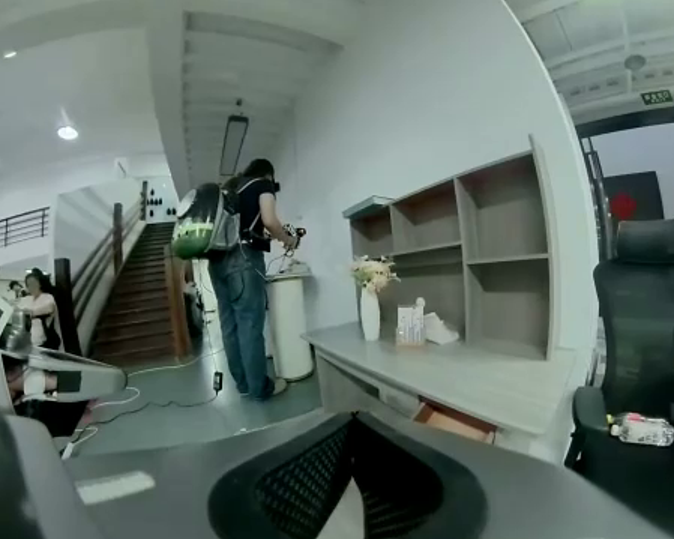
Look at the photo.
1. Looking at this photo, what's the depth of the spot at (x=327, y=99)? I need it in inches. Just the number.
59.7
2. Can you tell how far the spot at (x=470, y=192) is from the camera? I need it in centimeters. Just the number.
68.4
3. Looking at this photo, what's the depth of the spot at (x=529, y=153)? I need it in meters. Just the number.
0.450
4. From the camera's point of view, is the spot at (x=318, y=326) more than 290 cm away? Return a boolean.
False
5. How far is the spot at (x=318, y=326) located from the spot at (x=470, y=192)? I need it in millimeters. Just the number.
1513
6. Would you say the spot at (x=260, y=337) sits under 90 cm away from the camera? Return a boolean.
False
